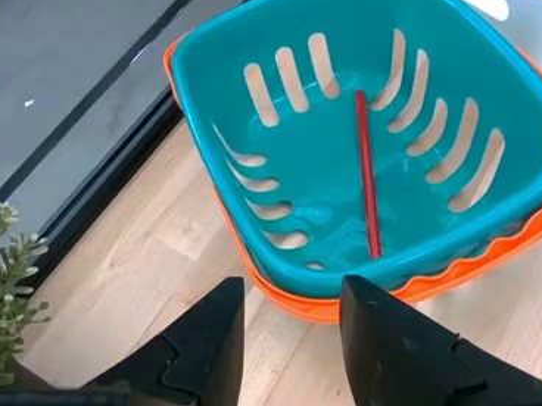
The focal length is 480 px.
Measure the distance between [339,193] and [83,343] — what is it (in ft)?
0.67

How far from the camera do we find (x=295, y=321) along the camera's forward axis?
0.949 feet

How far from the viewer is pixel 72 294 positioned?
33.9 centimetres

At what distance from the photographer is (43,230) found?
1.176ft

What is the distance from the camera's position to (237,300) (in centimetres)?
9.0

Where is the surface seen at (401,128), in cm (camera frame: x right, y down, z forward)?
(9.4, -5.4, 35.2)

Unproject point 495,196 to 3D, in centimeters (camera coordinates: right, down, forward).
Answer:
(12.5, -0.4, 27.0)

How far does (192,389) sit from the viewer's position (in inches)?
2.24

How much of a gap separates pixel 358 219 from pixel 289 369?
10.9 cm

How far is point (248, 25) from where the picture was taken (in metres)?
0.34

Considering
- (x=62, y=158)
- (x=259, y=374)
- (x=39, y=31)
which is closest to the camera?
(x=259, y=374)

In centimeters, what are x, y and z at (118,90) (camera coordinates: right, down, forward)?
(-61.3, -45.1, 189.9)

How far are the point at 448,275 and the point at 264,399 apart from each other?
0.13 meters

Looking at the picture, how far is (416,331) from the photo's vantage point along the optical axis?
0.257 feet

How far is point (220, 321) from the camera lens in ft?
0.26

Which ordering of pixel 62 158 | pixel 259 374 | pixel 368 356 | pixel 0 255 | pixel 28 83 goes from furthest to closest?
pixel 28 83, pixel 62 158, pixel 259 374, pixel 0 255, pixel 368 356

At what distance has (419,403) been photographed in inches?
2.83

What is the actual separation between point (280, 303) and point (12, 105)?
2.18m

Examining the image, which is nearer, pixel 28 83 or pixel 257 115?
pixel 257 115

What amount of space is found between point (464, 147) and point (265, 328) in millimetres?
167

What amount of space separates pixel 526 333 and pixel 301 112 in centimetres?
22.3

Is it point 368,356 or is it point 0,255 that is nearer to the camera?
point 368,356

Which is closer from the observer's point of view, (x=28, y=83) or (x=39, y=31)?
(x=28, y=83)
